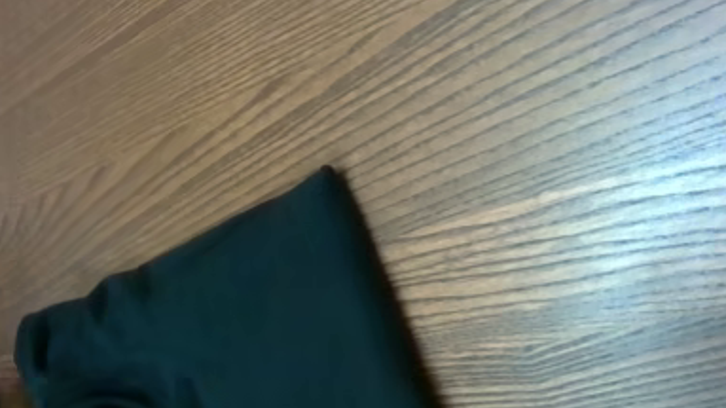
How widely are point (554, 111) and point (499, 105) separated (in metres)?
0.03

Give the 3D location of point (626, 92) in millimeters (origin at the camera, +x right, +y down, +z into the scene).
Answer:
(125, -53, 285)

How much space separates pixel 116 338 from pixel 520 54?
34.2cm

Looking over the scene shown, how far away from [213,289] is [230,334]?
0.03 metres

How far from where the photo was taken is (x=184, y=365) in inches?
16.34

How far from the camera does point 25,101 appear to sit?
0.56 m

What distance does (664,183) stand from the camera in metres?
0.27

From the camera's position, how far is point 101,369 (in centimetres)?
46.2

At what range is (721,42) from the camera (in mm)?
263

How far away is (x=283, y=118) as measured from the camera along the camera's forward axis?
399 millimetres

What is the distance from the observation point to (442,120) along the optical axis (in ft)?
1.11

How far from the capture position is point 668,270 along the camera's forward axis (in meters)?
0.27

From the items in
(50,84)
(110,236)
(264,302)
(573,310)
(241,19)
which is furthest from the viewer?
(50,84)

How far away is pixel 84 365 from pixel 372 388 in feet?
0.84

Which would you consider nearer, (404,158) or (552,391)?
(552,391)

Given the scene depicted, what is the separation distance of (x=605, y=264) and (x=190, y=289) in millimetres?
264

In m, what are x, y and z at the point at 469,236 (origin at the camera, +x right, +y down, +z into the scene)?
(0.057, 0.018, 0.327)

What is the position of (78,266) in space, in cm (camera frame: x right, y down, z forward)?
(-23.0, 5.1, 51.3)

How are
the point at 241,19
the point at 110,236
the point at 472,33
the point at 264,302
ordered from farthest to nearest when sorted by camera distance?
the point at 110,236 > the point at 241,19 > the point at 264,302 > the point at 472,33

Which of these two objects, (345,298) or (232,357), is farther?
(232,357)

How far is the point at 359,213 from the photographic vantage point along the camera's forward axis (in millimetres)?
366

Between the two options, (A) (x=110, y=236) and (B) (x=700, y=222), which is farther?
(A) (x=110, y=236)

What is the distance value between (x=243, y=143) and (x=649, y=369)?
281 millimetres
